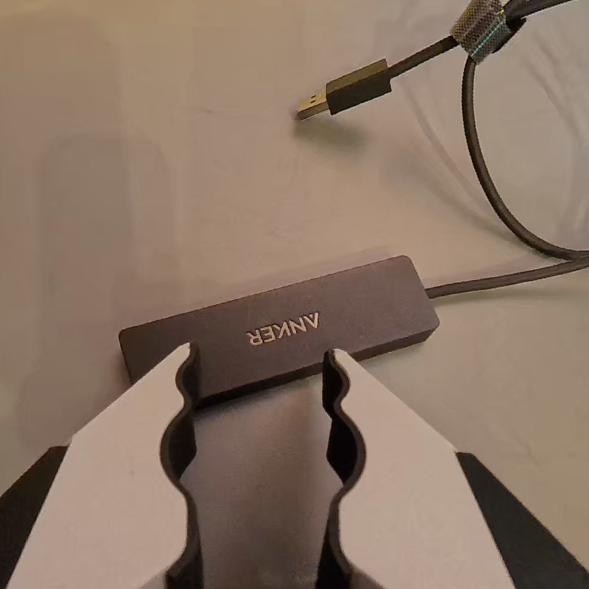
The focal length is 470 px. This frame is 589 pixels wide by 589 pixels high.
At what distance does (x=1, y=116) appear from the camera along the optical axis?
199 mm

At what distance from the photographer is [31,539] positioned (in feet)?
0.21

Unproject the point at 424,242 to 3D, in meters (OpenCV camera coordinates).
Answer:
(0.051, -0.017, 0.201)

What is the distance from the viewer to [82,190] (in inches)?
7.42

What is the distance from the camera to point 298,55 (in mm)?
239

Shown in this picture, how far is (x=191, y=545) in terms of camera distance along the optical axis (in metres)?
0.07

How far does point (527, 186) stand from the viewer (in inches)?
8.76

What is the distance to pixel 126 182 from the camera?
193mm

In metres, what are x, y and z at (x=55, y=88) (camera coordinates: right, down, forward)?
(-0.099, -0.080, 0.210)

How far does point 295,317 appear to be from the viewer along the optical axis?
0.17m

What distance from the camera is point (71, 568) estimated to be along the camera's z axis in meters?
0.06

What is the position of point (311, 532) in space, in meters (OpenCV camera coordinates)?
(0.006, 0.077, 0.139)
